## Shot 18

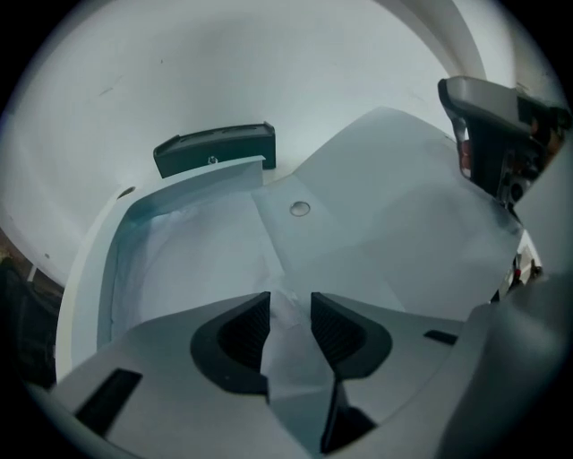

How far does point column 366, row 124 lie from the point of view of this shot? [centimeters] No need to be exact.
roughly 14 centimeters
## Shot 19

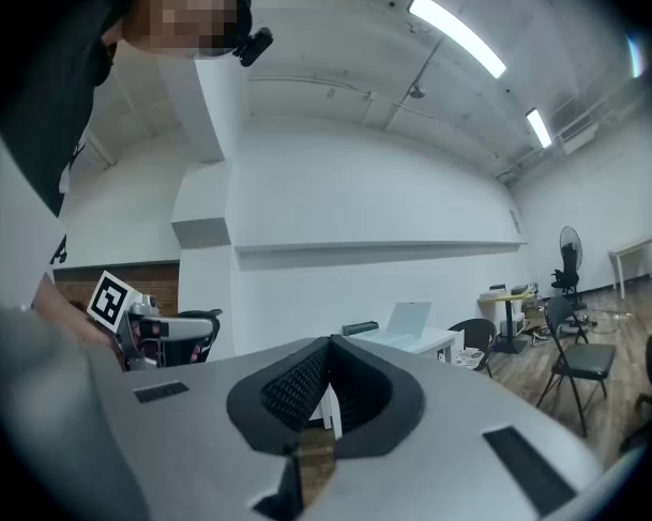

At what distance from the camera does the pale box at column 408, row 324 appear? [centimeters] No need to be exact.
roughly 93 centimeters
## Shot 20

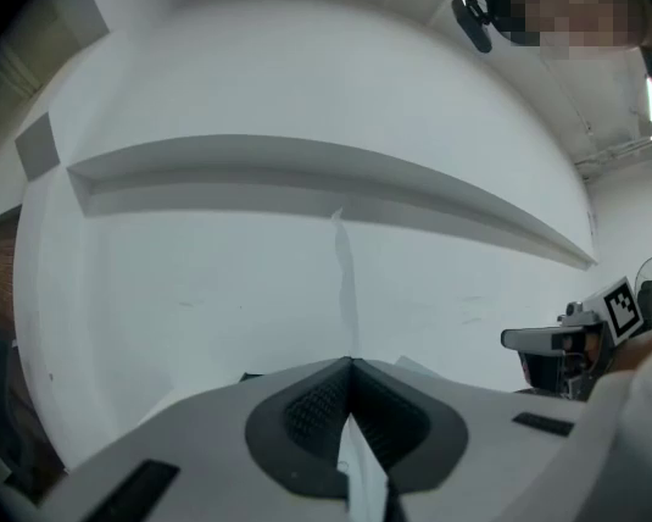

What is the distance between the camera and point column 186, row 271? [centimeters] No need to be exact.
roughly 50 centimeters
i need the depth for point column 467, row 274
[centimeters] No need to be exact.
roughly 65 centimeters
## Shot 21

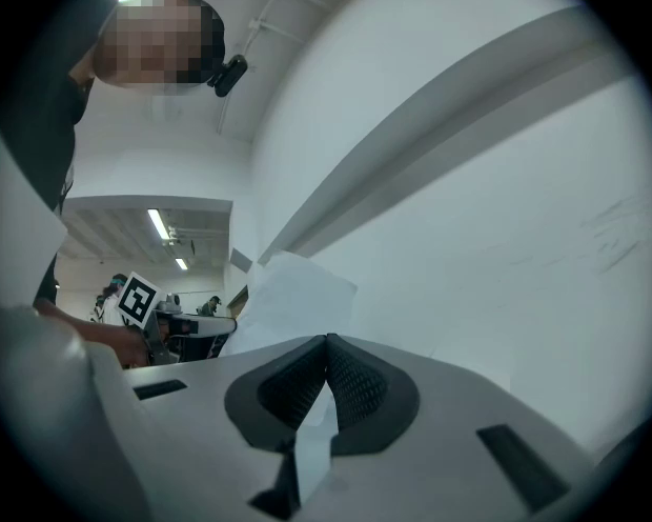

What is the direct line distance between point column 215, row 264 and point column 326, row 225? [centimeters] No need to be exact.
roughly 552 centimeters
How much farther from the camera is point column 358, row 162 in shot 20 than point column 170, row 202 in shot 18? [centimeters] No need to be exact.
36 centimeters
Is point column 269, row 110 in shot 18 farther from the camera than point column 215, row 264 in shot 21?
nope
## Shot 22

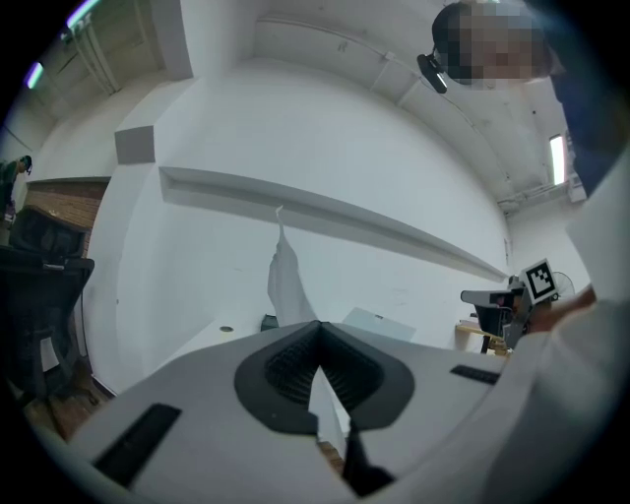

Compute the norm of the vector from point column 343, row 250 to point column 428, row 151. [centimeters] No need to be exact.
roughly 145 centimeters
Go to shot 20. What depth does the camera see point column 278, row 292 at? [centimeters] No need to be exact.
roughly 53 centimeters
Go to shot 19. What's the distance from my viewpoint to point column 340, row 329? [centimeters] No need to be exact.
roughly 122 centimeters
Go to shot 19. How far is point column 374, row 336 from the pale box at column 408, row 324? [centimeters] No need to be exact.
roughly 24 centimeters
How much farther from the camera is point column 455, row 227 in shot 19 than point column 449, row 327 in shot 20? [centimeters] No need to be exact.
95 centimeters
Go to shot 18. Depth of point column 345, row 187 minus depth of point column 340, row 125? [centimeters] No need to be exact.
roughly -21 centimeters
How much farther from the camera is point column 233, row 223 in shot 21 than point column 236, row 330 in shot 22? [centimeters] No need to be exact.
62 centimeters
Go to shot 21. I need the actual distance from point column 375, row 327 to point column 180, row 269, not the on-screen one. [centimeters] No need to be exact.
roughly 631 centimeters
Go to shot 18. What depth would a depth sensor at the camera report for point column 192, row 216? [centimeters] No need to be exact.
roughly 17 centimeters
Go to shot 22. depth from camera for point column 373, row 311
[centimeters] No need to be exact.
roughly 89 centimeters
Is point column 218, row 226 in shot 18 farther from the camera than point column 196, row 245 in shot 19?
nope
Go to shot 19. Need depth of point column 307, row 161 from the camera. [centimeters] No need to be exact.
roughly 136 centimeters
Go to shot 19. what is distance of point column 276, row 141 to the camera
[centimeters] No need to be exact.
roughly 135 centimeters
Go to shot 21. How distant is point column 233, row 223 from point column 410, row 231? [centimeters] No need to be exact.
roughly 133 centimeters
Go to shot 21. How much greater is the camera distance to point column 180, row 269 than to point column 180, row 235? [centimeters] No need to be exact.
roughly 165 centimeters
